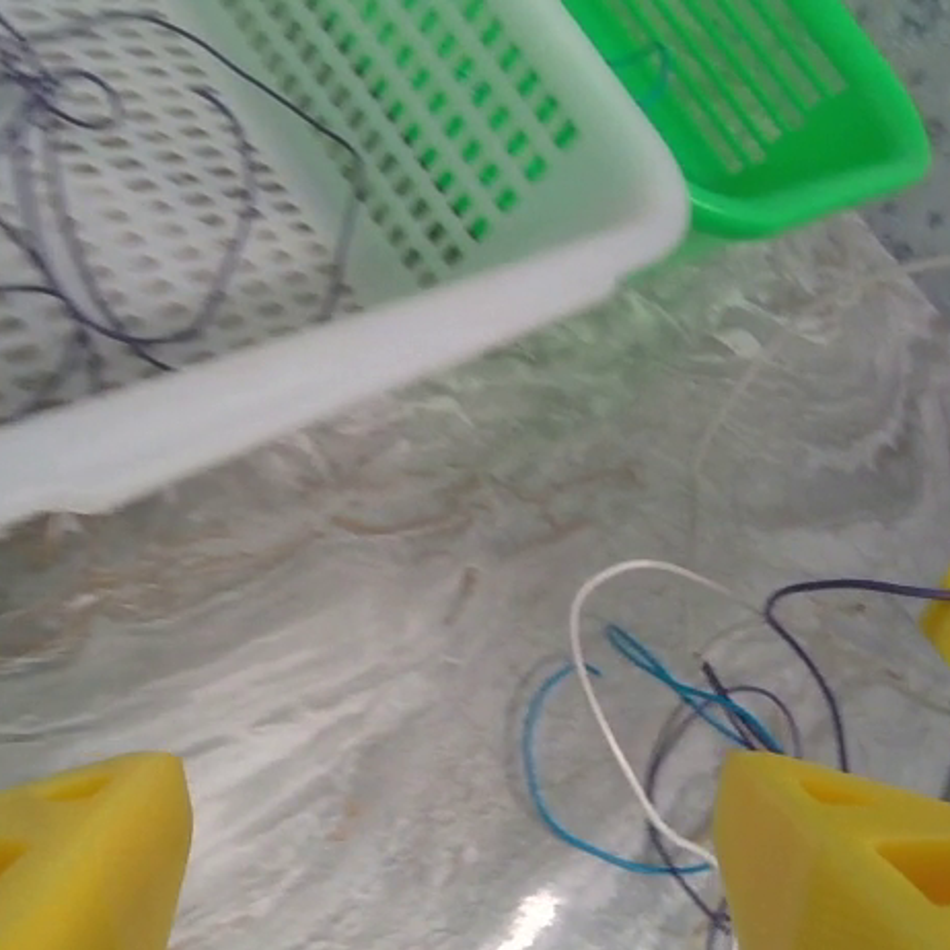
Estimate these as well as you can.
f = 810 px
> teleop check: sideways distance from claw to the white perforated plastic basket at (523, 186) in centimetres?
The lateral move that lines the hand up with the white perforated plastic basket at (523, 186) is 2.3 cm right.
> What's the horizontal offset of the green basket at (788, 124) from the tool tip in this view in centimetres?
To line the gripper up with the green basket at (788, 124), it needs to move 18.1 cm right.
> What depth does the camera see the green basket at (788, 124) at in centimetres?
From the lens, the green basket at (788, 124) is about 42.9 cm away.
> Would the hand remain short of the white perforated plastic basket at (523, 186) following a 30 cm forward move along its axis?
no
